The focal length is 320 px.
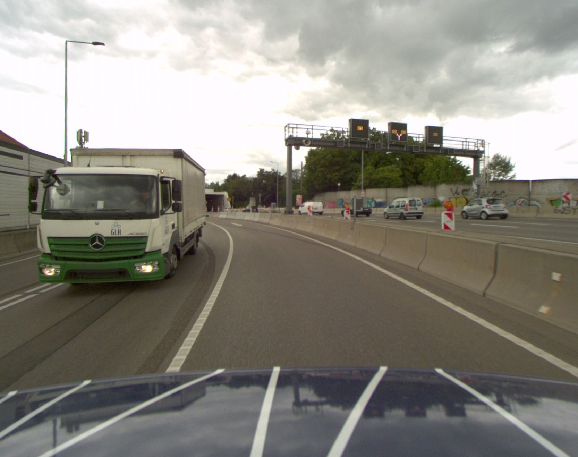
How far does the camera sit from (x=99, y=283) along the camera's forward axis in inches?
228

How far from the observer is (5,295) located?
22.2ft

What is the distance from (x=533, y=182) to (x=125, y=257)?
39.5 m

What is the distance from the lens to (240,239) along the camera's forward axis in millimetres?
15957

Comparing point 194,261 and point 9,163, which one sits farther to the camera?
point 9,163

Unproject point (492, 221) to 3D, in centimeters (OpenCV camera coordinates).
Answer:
(1388, -56, 2227)

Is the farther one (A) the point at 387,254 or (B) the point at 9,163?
(B) the point at 9,163

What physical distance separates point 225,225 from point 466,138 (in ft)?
73.0

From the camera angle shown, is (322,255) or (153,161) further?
(322,255)

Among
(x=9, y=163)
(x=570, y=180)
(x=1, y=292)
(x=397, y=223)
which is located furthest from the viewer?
(x=570, y=180)

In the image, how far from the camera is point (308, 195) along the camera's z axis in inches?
2845

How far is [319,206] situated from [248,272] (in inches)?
1411

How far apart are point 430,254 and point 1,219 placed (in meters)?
17.6

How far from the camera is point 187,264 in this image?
9676mm

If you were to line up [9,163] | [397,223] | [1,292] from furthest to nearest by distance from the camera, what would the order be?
[397,223] > [9,163] > [1,292]

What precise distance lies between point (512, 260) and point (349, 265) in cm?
431

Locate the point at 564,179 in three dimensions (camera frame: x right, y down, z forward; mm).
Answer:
(26542, -4776, 31451)

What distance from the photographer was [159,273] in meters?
6.10

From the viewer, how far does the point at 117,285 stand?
5861 mm

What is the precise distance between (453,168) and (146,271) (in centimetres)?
4916

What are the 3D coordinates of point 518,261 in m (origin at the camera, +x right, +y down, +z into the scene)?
(3.09, 0.44, 4.44)

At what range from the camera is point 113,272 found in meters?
5.79

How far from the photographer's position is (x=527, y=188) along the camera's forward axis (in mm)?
33276
